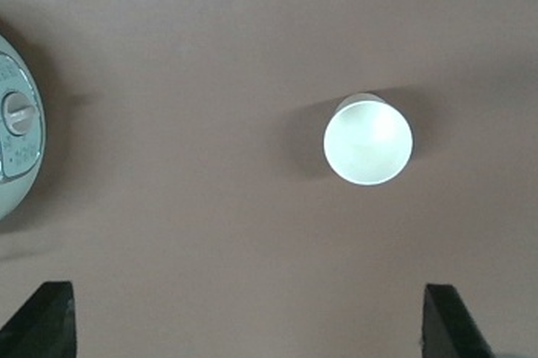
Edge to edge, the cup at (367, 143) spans 0.074 m.
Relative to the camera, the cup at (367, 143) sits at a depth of 0.518 m.
